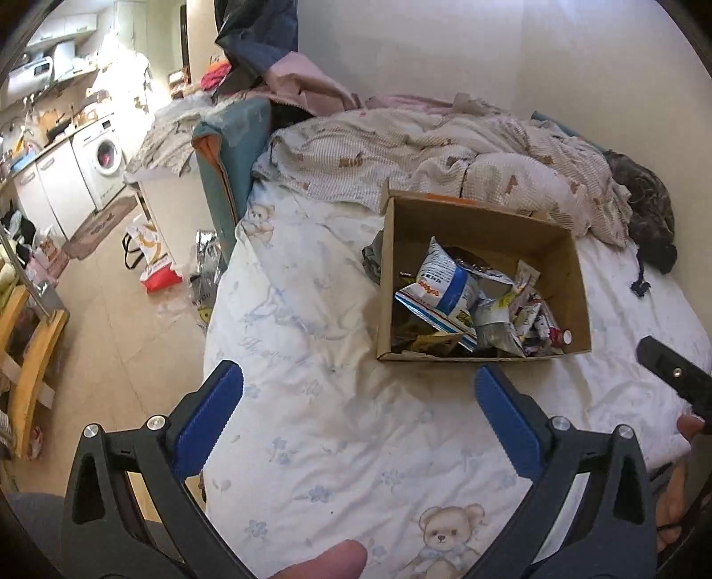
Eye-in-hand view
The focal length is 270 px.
### Give me the range from the camera to the point at 560,250.
335 millimeters

### Give me the range from the camera to the point at 269,486.
216 millimeters

### Give me the range from the camera to the point at 301,338.
350 millimeters

